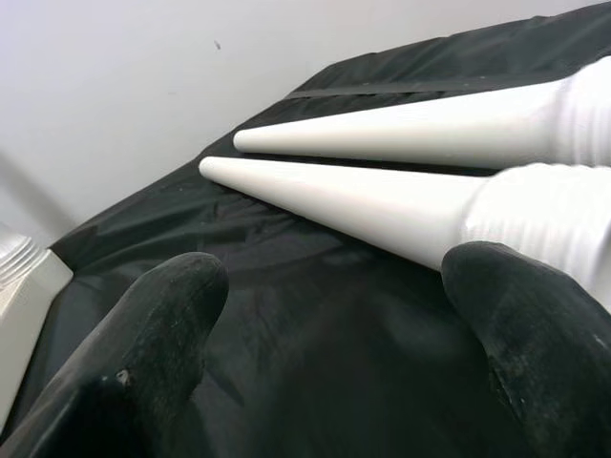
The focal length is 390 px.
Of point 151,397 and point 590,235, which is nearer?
point 151,397

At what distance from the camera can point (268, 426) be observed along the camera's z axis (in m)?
0.152

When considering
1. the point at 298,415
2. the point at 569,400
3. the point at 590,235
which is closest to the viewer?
the point at 569,400

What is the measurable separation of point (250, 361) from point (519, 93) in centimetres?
16.2

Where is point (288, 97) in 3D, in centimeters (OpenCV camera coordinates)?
(-2.3, -19.2, 58.9)

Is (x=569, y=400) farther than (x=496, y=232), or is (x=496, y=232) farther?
(x=496, y=232)

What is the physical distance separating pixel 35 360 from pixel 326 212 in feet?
0.770

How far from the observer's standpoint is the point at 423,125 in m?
0.185

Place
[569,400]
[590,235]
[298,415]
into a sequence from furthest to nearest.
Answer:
[298,415] → [590,235] → [569,400]

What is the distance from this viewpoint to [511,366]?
0.241ft

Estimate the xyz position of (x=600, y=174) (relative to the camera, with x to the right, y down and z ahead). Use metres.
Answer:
(0.078, -0.013, 0.101)

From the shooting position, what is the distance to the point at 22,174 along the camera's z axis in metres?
0.514

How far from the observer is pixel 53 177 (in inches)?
20.85

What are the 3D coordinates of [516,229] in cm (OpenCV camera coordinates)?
(5.7, 0.2, 10.3)

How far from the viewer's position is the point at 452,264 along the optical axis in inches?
3.83

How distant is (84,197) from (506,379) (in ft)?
1.955

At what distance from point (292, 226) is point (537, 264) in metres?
0.179

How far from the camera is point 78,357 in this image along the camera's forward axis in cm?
6.1

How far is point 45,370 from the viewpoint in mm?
254

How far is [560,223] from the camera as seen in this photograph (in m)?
0.096

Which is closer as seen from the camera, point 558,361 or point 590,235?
point 558,361
